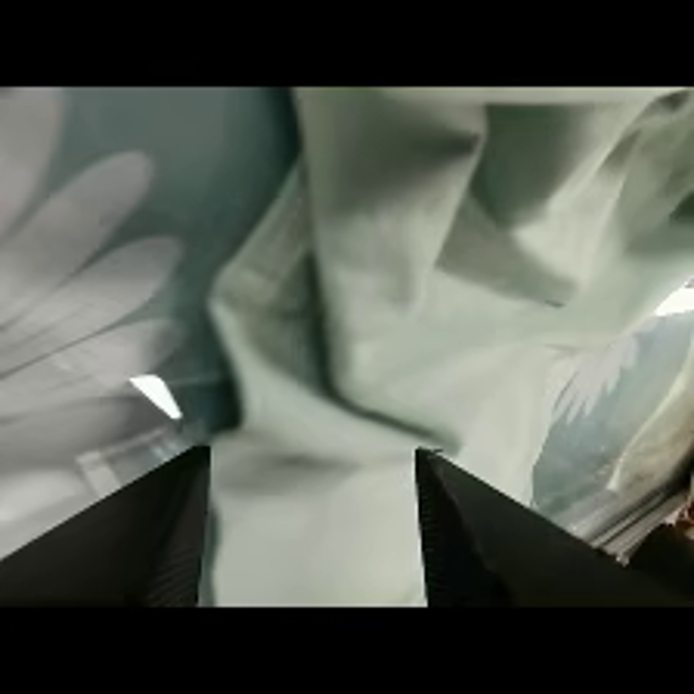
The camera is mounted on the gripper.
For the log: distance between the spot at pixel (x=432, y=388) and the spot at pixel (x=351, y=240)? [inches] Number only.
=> 3.3
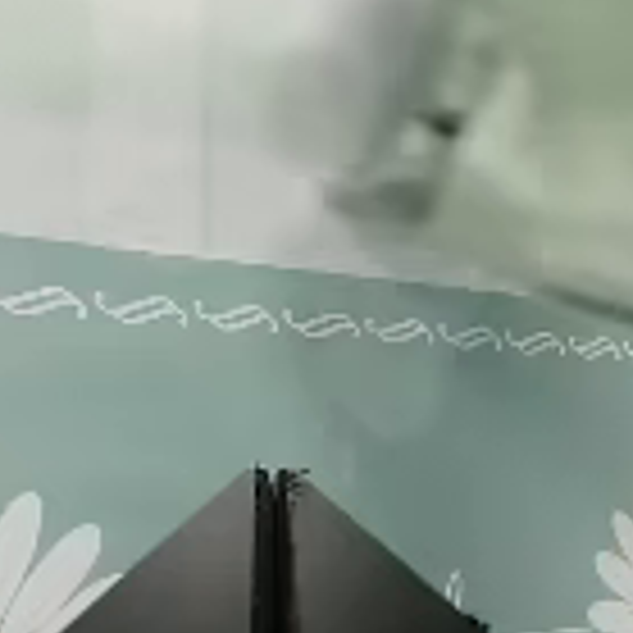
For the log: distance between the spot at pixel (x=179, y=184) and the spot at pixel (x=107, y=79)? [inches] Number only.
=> 1.6
